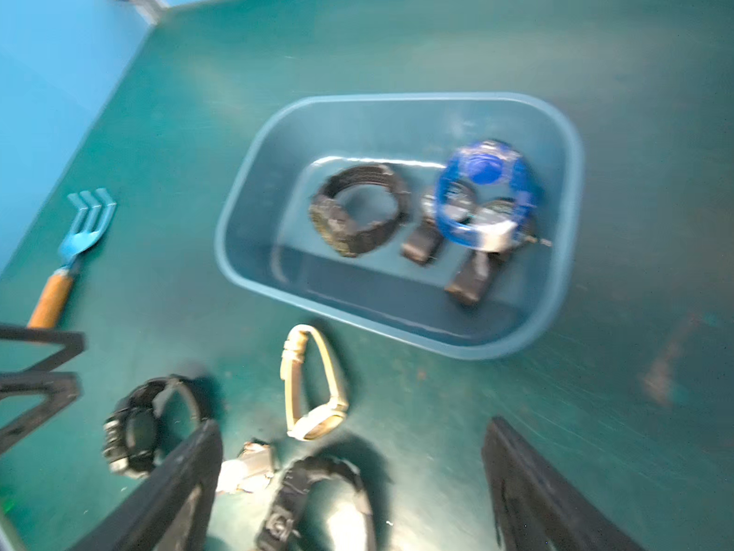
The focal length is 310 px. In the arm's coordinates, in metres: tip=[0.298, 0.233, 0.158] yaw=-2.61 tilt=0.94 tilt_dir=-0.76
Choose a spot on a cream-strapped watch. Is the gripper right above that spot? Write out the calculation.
Cream-strapped watch: pixel (312, 426)
Going straight down, the gripper lands at: (417, 433)
Error right in the picture: about -0.067 m
Error up in the picture: about 0.004 m
Picture right, in the arm's axes = (cos(yaw), sin(yaw)) = (cos(-2.61), sin(-2.61)) = (-0.862, -0.507)
Picture up, in the arm's axes = (-sin(yaw), cos(yaw)) = (0.507, -0.862)
Move = error right * picture right + error up * picture up = -0.067 * (-0.862, -0.507) + 0.004 * (0.507, -0.862) = (0.060, 0.031) m
Goal = tip + move = (0.298, 0.233) + (0.060, 0.031) = (0.358, 0.264) m
Distance to move = sqrt(0.060^2 + 0.031^2) = 0.068 m
Lined up (within 0.02 m)? 0.068 >= 0.02, so no
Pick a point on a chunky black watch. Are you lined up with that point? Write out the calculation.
Chunky black watch: pixel (352, 238)
Going straight down, the gripper lands at: (417, 433)
Error right in the picture: about -0.033 m
Error up in the picture: about 0.128 m
Picture right, in the arm's axes = (cos(yaw), sin(yaw)) = (cos(-2.61), sin(-2.61)) = (-0.862, -0.507)
Picture up, in the arm's axes = (-sin(yaw), cos(yaw)) = (0.507, -0.862)
Move = error right * picture right + error up * picture up = -0.033 * (-0.862, -0.507) + 0.128 * (0.507, -0.862) = (0.093, -0.094) m
Goal = tip + move = (0.298, 0.233) + (0.093, -0.094) = (0.391, 0.139) m
Distance to move = sqrt(0.093^2 + (-0.094)^2) = 0.132 m
Lined up (within 0.02 m)? 0.132 >= 0.02, so no
